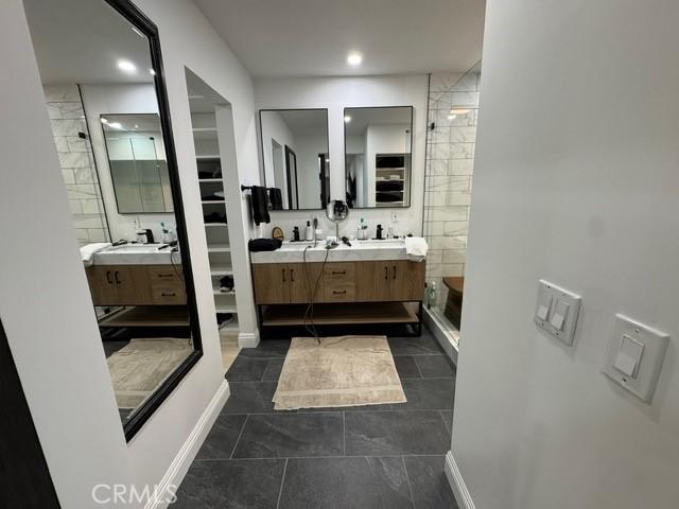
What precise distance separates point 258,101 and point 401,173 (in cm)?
163

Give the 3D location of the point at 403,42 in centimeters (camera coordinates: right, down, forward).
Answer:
(50, -164, 209)

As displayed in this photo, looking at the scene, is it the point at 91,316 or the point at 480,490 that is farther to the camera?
the point at 480,490

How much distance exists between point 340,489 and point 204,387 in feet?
3.11

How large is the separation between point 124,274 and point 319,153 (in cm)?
211

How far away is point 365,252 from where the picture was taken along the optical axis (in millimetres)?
2494

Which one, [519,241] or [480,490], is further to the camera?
[480,490]

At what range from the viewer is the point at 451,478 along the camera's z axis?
4.33 feet

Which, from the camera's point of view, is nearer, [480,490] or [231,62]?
[480,490]

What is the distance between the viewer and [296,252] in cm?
249

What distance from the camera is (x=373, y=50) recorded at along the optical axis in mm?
2186

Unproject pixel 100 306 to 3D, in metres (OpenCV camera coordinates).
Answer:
(-0.91, 0.20, 1.02)

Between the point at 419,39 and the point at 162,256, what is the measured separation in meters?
2.34

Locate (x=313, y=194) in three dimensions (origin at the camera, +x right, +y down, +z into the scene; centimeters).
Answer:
(-28, -64, 290)

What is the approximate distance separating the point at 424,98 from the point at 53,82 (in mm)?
2770

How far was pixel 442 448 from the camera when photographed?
153 centimetres

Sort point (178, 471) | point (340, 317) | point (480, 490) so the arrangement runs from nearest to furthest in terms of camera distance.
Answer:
point (480, 490) → point (178, 471) → point (340, 317)

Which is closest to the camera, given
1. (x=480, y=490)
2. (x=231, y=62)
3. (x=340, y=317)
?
(x=480, y=490)

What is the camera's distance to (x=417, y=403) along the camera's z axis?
6.10 ft

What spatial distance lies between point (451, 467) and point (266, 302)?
73.5 inches

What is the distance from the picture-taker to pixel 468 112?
8.24ft

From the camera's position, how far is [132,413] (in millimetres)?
1103

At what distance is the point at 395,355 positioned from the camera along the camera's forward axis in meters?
2.40
